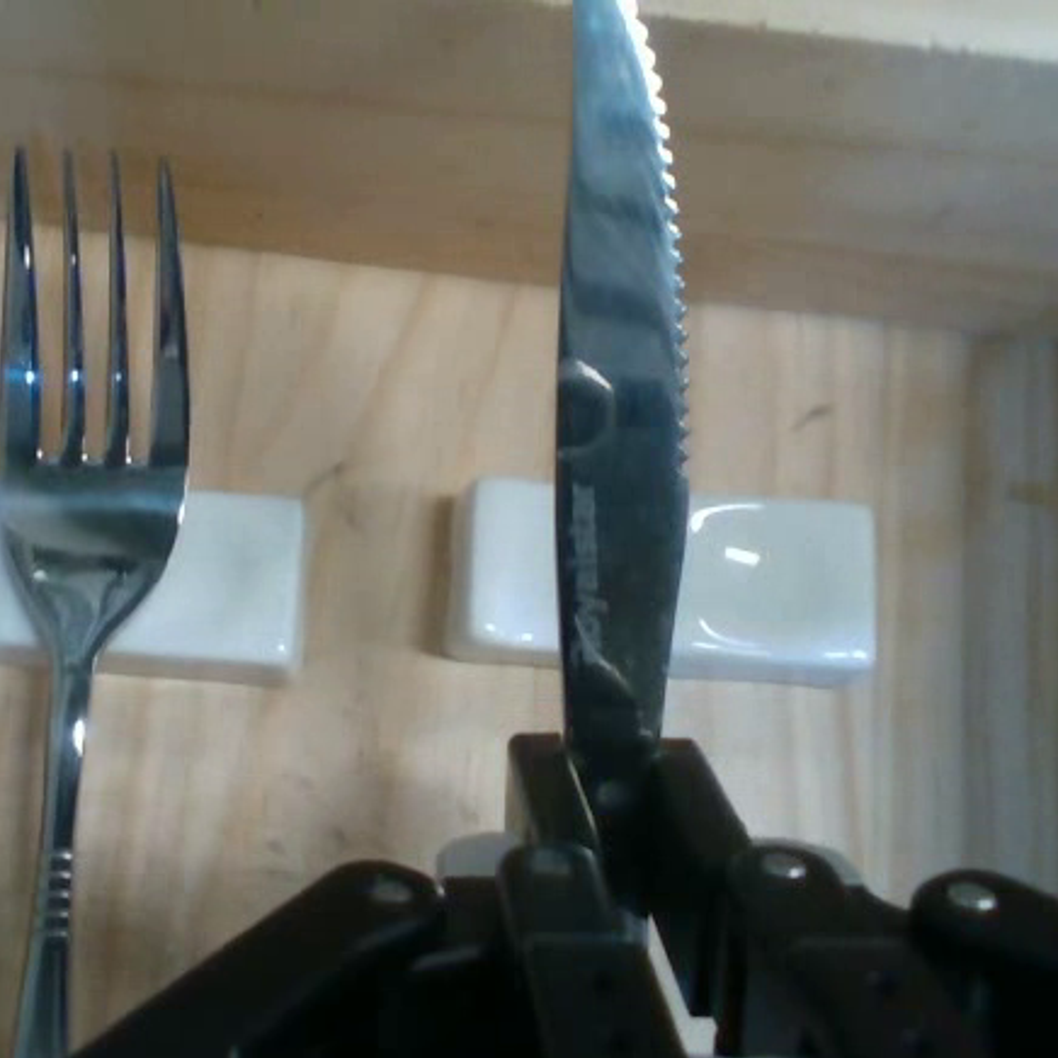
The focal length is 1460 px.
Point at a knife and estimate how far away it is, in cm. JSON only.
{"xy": [622, 496], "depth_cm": 16.8}
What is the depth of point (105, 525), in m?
0.247
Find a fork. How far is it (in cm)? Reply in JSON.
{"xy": [88, 522], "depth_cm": 24.6}
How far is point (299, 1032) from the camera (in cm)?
11.9
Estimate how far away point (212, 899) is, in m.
0.258
